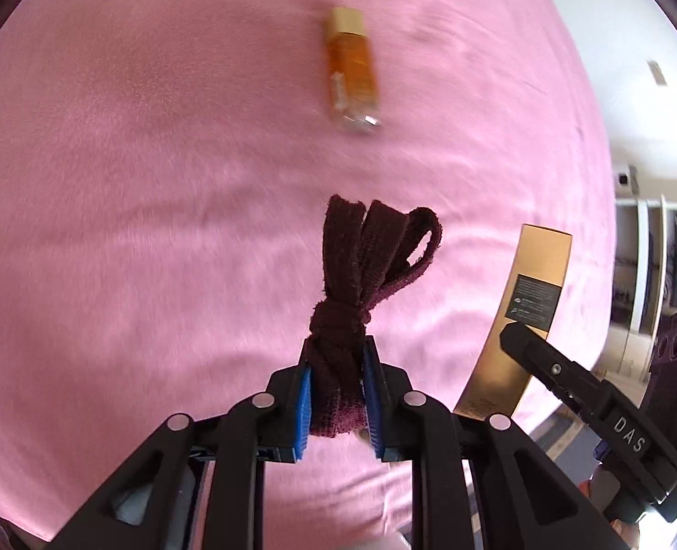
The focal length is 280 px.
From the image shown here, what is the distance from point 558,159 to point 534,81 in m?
0.14

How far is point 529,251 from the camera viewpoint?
15.8 cm

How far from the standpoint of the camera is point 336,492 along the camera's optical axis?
0.23m

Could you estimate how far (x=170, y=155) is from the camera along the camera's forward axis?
0.15 metres

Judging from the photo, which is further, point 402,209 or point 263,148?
point 402,209

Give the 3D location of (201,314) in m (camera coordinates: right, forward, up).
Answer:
(-0.094, 0.175, -0.027)

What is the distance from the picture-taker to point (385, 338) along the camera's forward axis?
0.23m

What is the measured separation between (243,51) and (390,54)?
0.429ft

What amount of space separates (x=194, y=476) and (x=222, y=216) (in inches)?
6.16

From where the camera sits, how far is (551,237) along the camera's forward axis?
151 mm

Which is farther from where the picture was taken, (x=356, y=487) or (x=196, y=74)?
(x=356, y=487)

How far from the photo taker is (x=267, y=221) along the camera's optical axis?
183mm

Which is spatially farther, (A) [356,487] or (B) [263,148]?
(A) [356,487]

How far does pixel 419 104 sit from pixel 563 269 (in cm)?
18.3

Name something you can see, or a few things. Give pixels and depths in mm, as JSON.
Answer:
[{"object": "pink blanket", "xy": [131, 201], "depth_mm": 146}, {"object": "amber bottle", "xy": [351, 71], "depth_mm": 184}, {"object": "gold carton", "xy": [526, 301], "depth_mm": 147}, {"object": "knotted dark cloth strap", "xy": [355, 293], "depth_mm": 100}]

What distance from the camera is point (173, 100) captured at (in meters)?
0.14

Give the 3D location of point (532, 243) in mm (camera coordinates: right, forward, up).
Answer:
(133, 158, 22)

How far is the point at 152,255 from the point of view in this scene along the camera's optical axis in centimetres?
15.7
